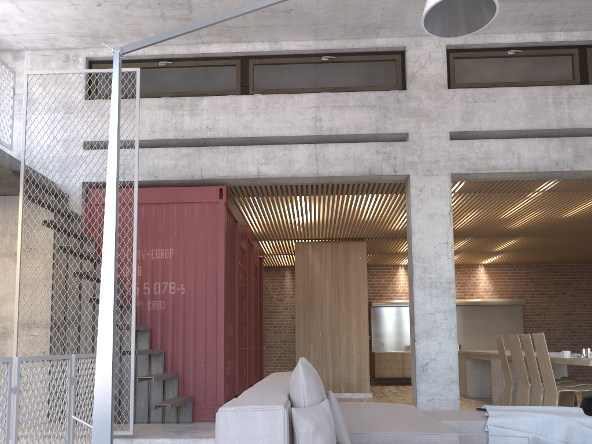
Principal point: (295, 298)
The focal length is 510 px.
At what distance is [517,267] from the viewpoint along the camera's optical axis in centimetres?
1422

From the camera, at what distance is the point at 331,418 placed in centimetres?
267

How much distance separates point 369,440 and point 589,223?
795cm

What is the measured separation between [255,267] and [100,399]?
764cm

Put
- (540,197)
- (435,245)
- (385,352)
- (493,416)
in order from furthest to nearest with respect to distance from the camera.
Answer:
(385,352)
(540,197)
(435,245)
(493,416)

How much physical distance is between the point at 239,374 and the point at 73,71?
181 inches

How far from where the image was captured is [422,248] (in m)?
6.46

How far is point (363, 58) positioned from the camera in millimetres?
6798

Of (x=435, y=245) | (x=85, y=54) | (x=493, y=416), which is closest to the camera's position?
(x=493, y=416)

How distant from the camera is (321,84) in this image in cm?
682

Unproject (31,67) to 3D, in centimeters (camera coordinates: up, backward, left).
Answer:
(314, -691, 360)

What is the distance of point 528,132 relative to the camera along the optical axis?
6.62 meters

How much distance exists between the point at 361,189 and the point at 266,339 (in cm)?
784

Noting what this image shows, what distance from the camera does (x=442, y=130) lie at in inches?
259

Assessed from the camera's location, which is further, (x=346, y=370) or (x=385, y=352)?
(x=385, y=352)

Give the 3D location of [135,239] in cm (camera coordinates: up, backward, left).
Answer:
(66, -561, 177)

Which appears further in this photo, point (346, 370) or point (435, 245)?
point (346, 370)

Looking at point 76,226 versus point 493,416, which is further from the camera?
point 76,226

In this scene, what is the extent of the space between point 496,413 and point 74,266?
5.33 m

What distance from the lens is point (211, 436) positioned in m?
5.43

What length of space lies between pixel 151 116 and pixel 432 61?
3.79m

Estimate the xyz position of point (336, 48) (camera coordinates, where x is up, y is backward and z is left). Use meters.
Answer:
(3.33, -6.76, -0.54)

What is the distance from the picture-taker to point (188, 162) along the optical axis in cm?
670
